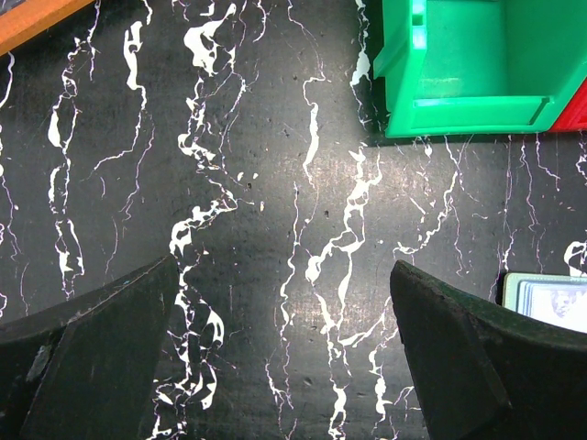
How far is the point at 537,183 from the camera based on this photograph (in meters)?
0.290

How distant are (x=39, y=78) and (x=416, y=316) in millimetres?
313

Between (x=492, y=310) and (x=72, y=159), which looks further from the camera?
(x=72, y=159)

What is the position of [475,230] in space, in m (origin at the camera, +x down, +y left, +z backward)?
(0.006, -0.152, -0.289)

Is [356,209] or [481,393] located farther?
[356,209]

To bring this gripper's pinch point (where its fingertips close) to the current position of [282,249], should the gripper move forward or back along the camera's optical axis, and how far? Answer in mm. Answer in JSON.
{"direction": "forward", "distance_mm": 133}

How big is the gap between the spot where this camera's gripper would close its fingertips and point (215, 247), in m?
0.142

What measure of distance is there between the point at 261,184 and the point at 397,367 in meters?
0.182

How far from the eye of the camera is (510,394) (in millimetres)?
69

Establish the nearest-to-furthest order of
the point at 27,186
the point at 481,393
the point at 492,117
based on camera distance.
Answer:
the point at 481,393, the point at 492,117, the point at 27,186

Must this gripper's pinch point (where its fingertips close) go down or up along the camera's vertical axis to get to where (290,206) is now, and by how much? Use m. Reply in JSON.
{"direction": "up", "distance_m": 0.031}

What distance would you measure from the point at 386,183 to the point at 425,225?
4.6 centimetres

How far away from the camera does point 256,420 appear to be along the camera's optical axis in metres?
0.284

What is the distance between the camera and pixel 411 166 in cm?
28.6

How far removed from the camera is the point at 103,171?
0.276 m

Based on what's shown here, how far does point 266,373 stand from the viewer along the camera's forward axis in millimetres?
283

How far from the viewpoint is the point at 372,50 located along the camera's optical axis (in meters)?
0.282

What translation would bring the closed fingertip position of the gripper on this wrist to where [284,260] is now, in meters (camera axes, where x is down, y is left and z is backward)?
(0.011, 0.000, -0.133)

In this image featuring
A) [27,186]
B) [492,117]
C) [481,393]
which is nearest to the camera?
[481,393]

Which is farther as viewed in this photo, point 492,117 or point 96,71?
point 96,71

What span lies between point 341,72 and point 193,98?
4.61 inches

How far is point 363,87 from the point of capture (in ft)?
0.928

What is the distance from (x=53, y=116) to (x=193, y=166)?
0.114 metres

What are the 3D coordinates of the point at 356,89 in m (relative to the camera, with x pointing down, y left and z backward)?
(-0.105, -0.055, -0.283)

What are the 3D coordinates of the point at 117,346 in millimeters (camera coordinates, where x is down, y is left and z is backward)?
(34, 47, -98)

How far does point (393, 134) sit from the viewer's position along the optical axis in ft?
0.835

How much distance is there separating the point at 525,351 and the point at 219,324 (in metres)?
0.243
